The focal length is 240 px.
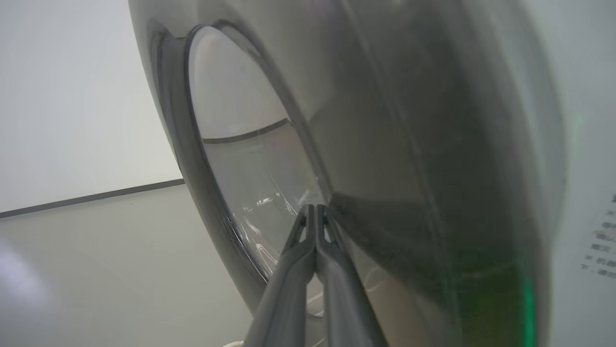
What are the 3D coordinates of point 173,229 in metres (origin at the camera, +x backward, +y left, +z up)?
(-1.044, 0.598, -0.254)

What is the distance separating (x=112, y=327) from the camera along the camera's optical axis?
62.1cm

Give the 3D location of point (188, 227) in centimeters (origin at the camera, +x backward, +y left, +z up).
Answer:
(-104.5, 52.6, -24.5)

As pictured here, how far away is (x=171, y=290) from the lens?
727 mm

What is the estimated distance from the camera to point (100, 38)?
1.117 meters

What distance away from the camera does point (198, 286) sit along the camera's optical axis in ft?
2.390

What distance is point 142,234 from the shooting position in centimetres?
104.6

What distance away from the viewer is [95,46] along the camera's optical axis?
3.635ft

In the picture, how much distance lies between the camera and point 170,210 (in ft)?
3.970

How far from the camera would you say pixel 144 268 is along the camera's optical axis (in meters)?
0.837

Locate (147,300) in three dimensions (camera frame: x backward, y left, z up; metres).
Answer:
(-0.696, 0.482, -0.389)

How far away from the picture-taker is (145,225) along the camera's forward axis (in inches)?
44.19
